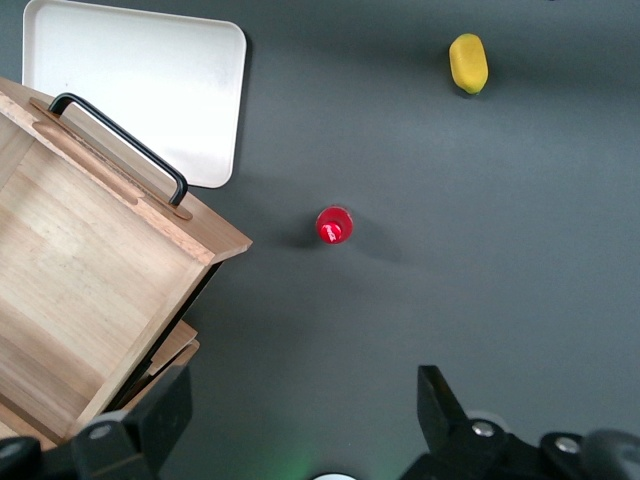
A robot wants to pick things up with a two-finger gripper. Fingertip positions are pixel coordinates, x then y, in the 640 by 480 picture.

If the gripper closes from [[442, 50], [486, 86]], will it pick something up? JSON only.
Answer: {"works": true}

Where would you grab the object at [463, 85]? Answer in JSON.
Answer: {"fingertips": [[436, 65], [493, 67]]}

